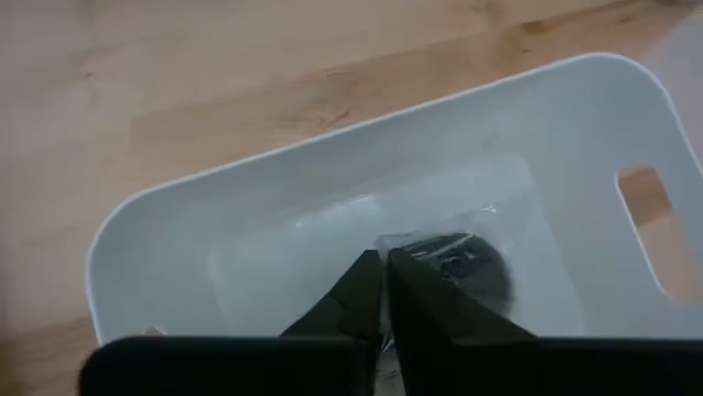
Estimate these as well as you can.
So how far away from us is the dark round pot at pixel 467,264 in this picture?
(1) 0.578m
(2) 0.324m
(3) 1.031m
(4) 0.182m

4

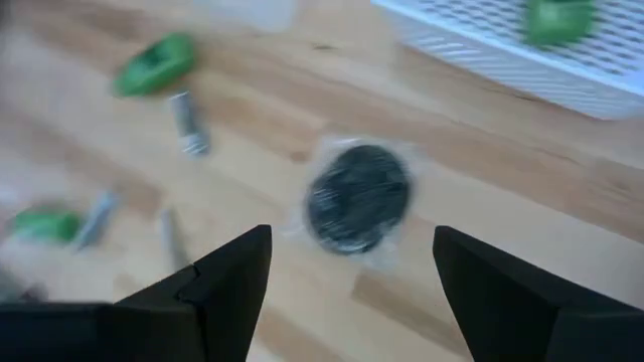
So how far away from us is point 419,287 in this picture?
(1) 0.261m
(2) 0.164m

1

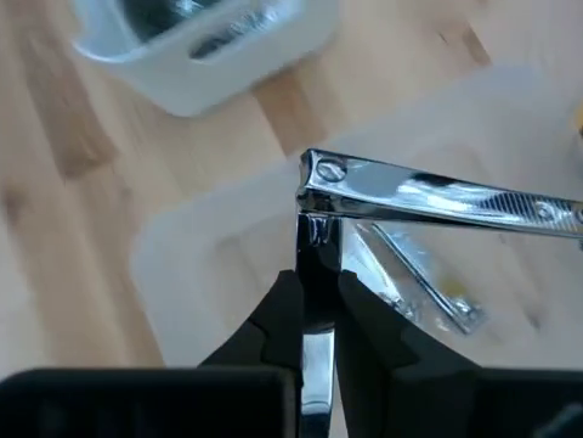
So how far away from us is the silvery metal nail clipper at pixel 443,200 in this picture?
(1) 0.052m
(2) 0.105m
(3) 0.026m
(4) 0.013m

2

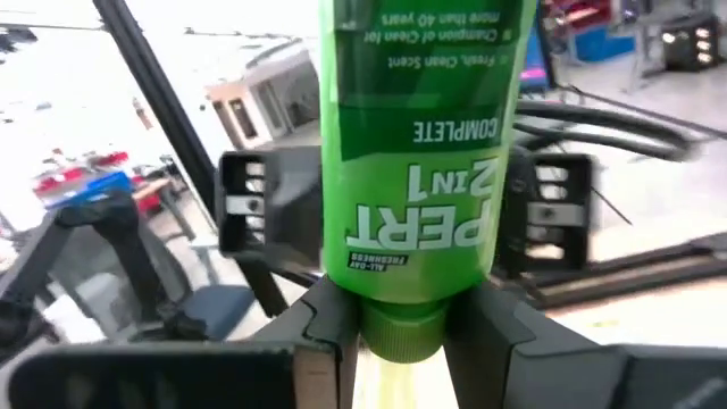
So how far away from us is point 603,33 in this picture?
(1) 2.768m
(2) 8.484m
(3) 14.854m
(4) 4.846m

4

